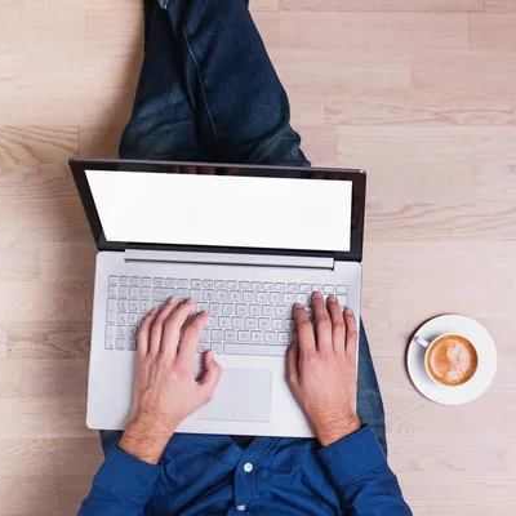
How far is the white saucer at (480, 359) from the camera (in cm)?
119.5
